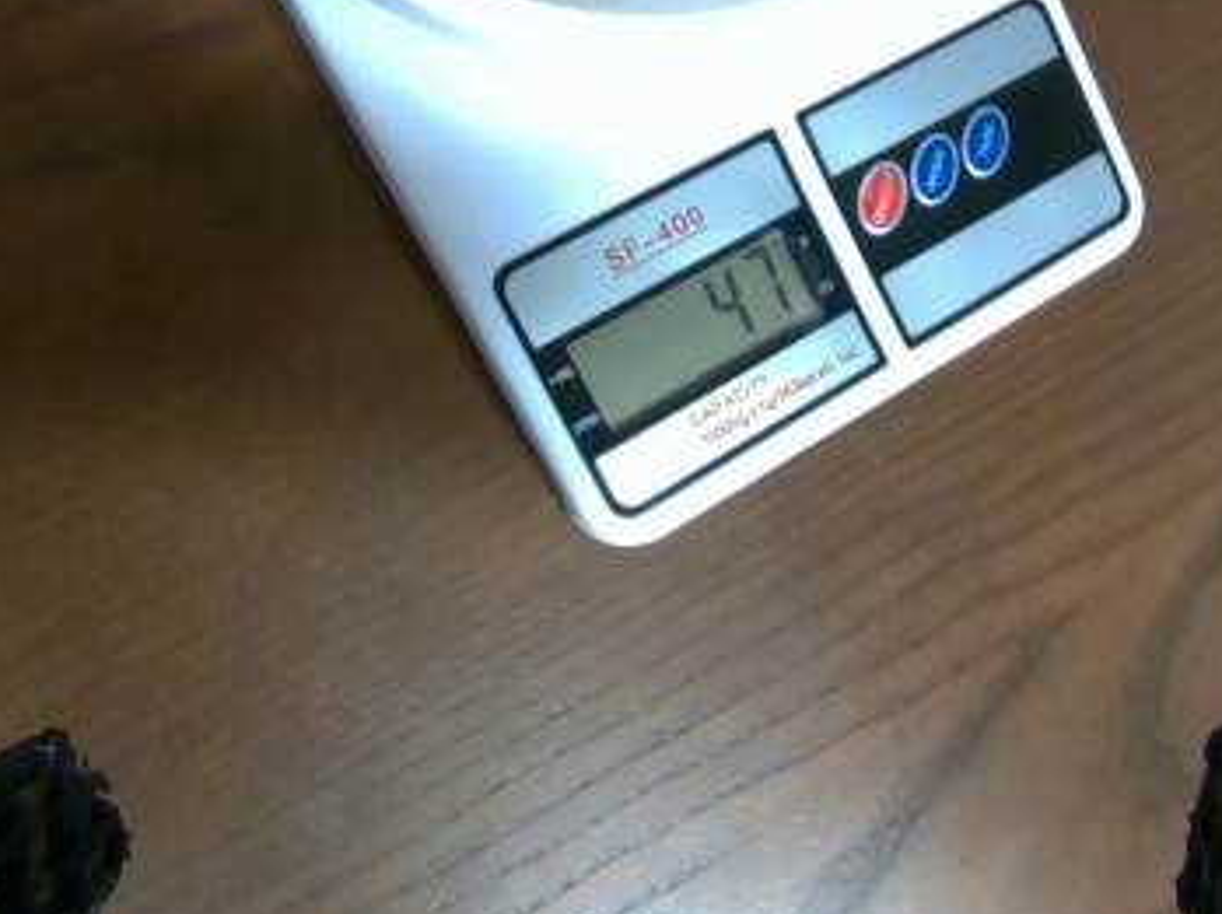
What's the depth to the display @ (740, 306), in mm? A rough figure will do.

The distance between the lens and the display @ (740, 306) is 231 mm.

Is the breadth of the display @ (740, 306) smaller than 30 mm? Reply YES or NO.

YES.

Measure the display @ (740, 306) for me, longest side. Report lengths in mm. A rough figure will do.

Physically, the display @ (740, 306) is about 51 mm in length.

